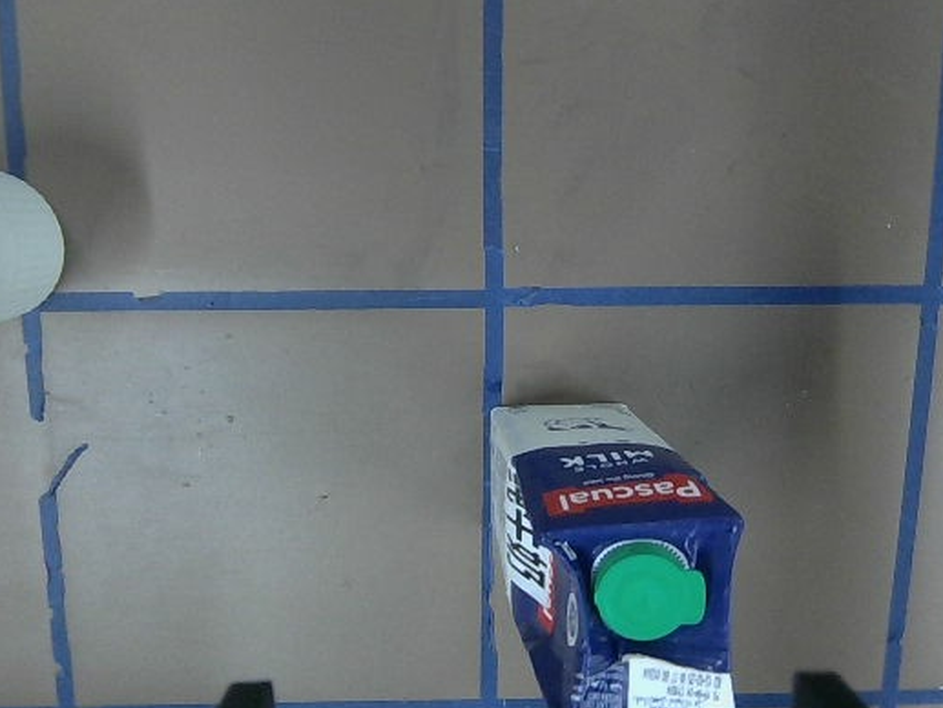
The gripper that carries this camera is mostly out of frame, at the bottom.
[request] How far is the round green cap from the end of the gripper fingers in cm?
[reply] Close to 12.8 cm.
